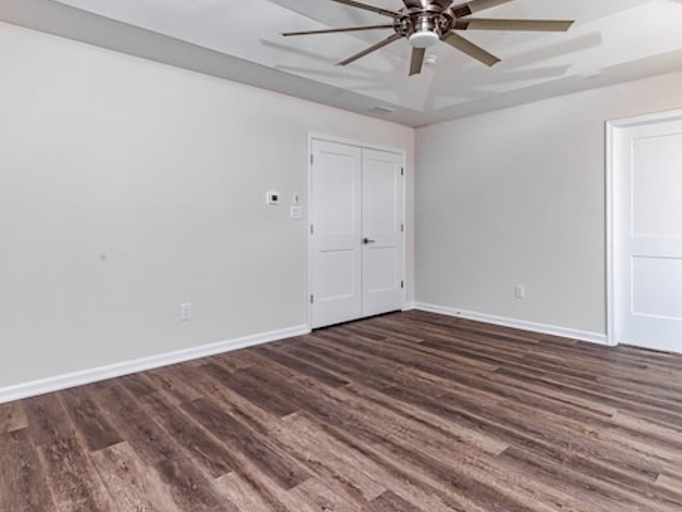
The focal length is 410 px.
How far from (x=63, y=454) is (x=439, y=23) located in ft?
9.90

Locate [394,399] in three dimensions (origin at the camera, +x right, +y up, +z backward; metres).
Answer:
(0.36, -0.94, -2.76)

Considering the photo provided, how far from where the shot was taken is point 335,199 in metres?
4.60

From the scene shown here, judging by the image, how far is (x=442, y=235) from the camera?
5.16 m

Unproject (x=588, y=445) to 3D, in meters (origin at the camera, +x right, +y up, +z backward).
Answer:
(1.30, -0.99, -2.15)

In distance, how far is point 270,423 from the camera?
2.46 metres

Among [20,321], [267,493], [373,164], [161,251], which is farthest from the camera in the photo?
[373,164]

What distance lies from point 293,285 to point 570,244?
2877 mm

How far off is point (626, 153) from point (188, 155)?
4029 millimetres

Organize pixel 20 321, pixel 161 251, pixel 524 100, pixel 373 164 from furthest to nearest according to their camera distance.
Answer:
1. pixel 373 164
2. pixel 524 100
3. pixel 161 251
4. pixel 20 321

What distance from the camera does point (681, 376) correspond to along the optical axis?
304 cm

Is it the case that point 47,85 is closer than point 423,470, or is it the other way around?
point 423,470

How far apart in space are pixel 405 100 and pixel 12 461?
4204mm

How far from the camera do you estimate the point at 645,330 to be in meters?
3.72

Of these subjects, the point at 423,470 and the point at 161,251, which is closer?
the point at 423,470

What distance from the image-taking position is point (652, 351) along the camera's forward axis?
3.62m

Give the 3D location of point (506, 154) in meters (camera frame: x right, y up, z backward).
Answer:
(1.87, 1.16, -4.45)

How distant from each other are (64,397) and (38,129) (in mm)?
1852

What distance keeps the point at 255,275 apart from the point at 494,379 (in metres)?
2.33

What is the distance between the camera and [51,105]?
288cm

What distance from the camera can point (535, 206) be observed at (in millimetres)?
4268

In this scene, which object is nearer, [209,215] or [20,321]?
[20,321]

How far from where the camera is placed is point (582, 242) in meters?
3.96
